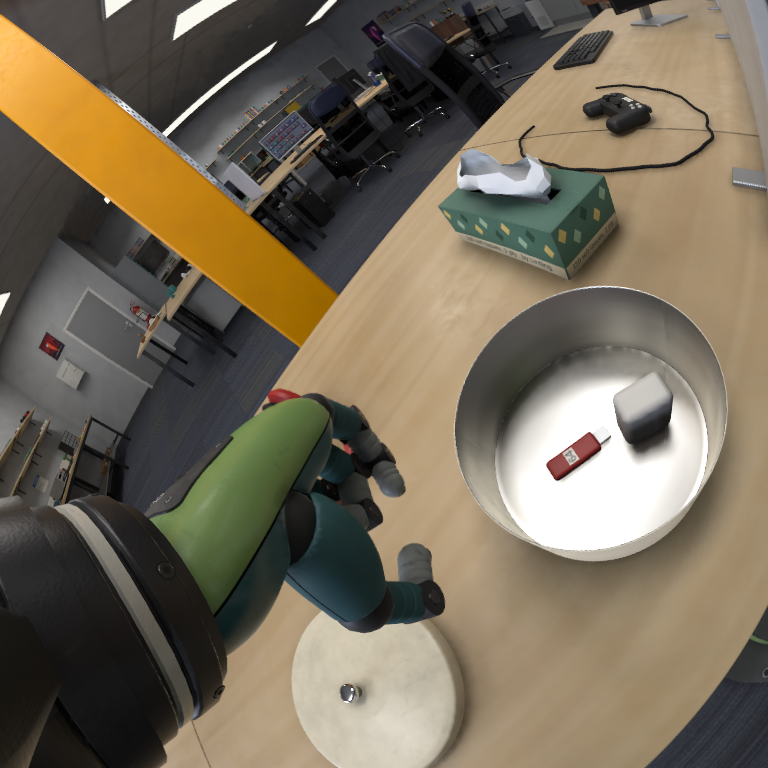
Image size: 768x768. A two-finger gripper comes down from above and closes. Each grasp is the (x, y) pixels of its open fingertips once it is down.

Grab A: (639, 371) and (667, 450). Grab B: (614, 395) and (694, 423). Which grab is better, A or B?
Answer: A

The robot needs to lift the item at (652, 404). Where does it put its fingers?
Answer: [[608, 429], [680, 406]]

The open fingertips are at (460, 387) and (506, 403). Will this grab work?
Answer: Yes

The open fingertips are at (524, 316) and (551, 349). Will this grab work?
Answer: Yes

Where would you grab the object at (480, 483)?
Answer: [[470, 510], [503, 486]]

